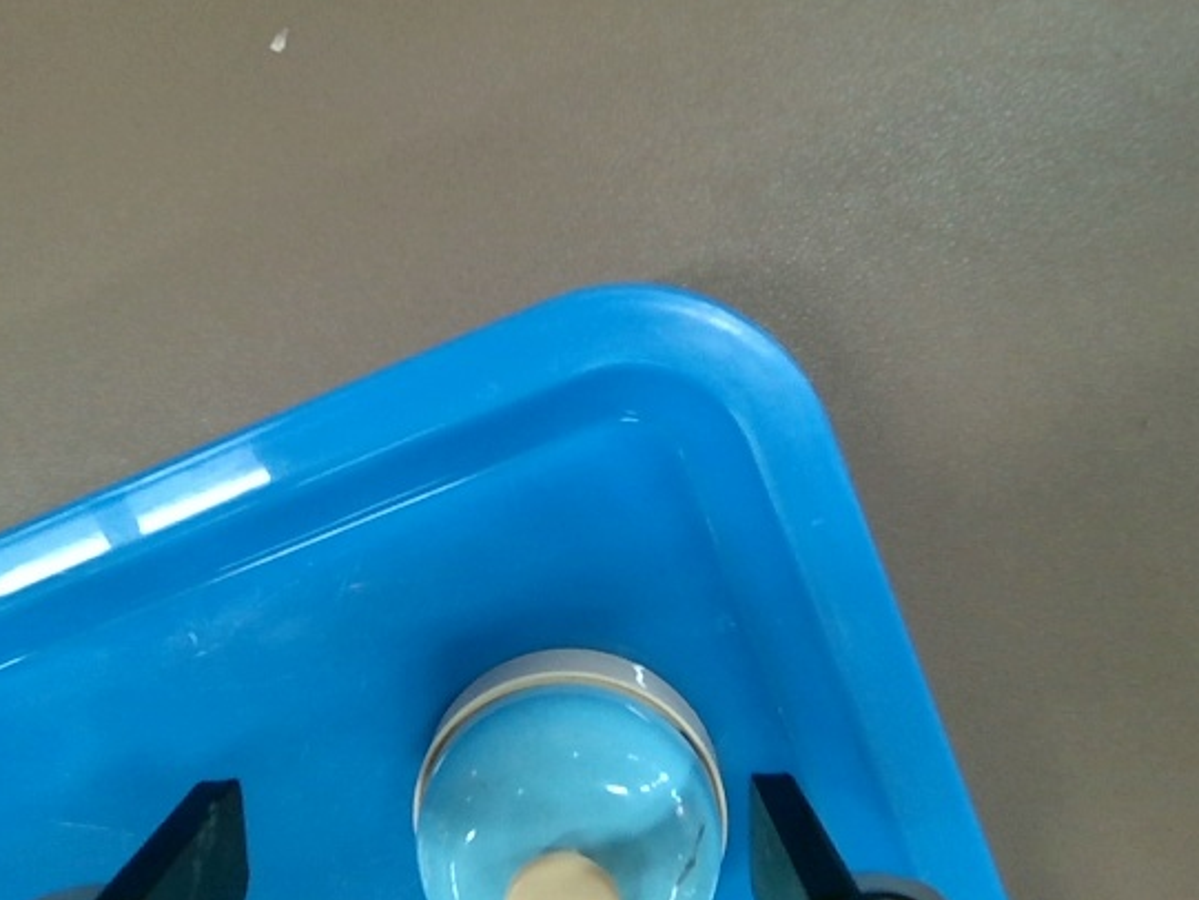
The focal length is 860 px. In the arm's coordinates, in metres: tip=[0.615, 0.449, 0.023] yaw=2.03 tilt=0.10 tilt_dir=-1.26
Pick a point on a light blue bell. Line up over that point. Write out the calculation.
Light blue bell: at (570, 810)
Going straight down, the gripper lands at: (495, 792)
Error right in the picture ≈ 0.015 m
Error up in the picture ≈ 0.004 m
Picture right, in the arm's axes = (cos(yaw), sin(yaw)) = (cos(2.03), sin(2.03)) = (-0.443, 0.896)
Picture up, in the arm's axes = (-sin(yaw), cos(yaw)) = (-0.896, -0.443)
Move = error right × picture right + error up × picture up = 0.015 × (-0.443, 0.896) + 0.004 × (-0.896, -0.443) = (-0.010, 0.012) m
Target = tip + move = (0.615, 0.449) + (-0.010, 0.012) = (0.605, 0.461) m
Distance to move = √((-0.010)² + 0.012²) = 0.016 m
Lined up before moving (within 0.02 m)? 0.016 < 0.02, so yes
